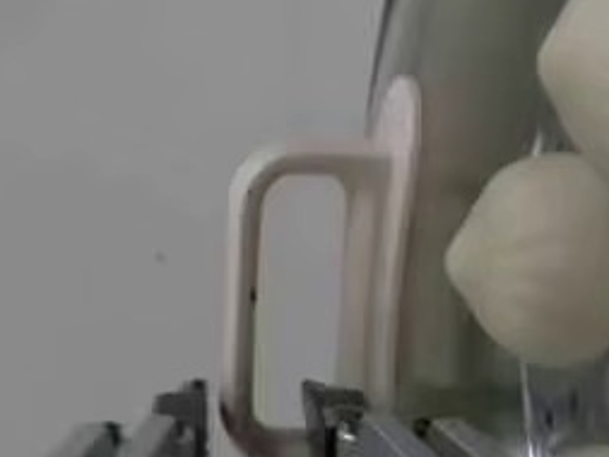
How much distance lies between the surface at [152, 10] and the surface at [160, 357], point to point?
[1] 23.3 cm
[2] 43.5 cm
1
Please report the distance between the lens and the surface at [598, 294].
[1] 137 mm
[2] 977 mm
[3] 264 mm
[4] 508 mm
3
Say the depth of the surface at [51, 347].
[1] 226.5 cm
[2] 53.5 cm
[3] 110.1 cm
2
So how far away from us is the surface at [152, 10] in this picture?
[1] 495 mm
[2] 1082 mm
1
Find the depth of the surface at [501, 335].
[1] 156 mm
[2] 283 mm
2
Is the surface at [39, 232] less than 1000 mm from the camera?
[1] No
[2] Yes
2
